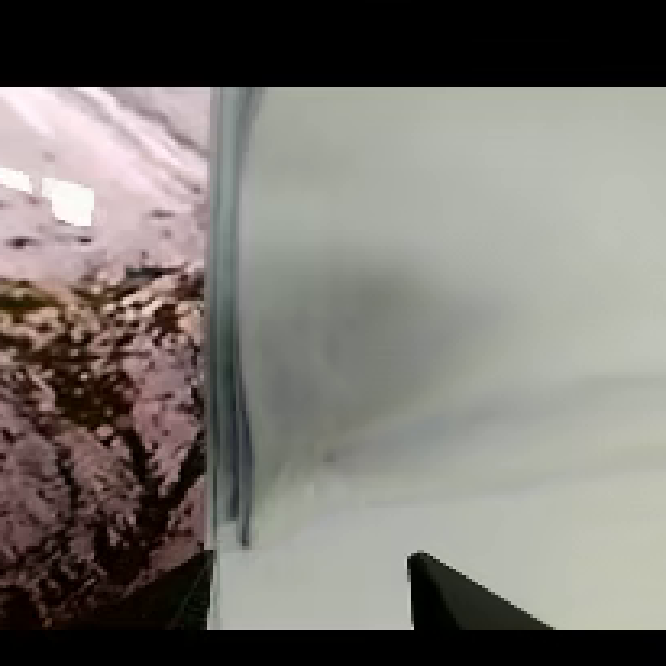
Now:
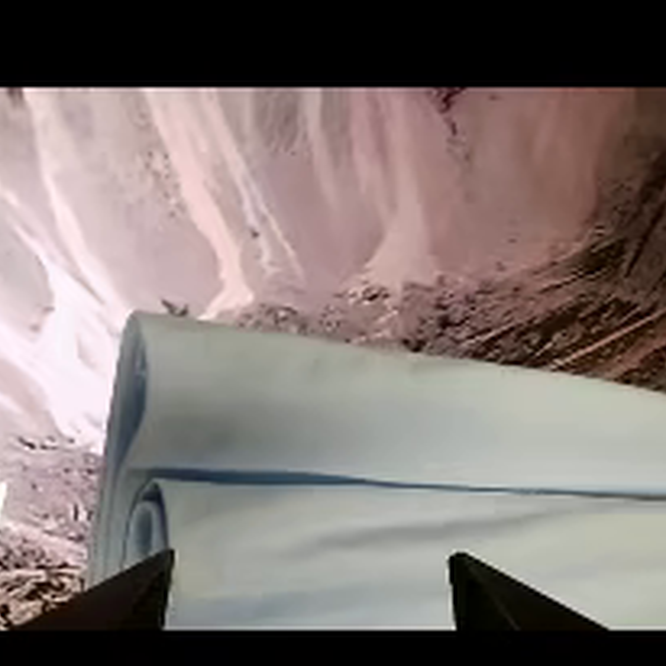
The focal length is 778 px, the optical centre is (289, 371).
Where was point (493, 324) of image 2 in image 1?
out of view
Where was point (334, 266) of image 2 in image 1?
out of view
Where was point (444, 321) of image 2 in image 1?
out of view
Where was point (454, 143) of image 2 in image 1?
out of view
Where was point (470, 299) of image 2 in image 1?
out of view
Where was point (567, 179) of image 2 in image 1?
out of view
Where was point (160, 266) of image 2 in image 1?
out of view
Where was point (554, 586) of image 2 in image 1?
out of view
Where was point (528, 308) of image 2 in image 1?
out of view
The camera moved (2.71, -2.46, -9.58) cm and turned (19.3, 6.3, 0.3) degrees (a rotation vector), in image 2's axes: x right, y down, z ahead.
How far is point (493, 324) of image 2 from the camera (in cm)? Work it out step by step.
Match in image 1: out of view, so can't triangulate
Depth: about 30.9 cm
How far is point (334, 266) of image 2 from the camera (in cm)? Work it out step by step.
Match in image 1: out of view, so can't triangulate
Depth: about 27.2 cm
